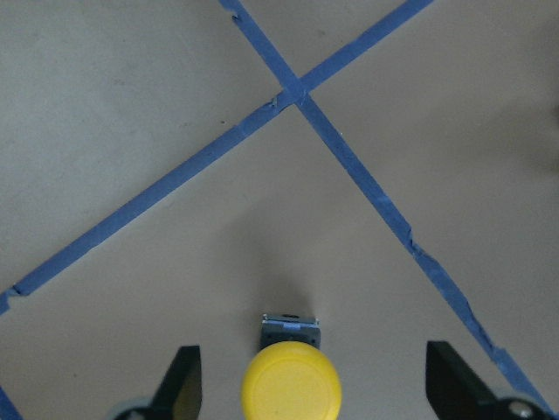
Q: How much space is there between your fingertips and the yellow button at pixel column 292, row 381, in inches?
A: 0.6 in, roughly.
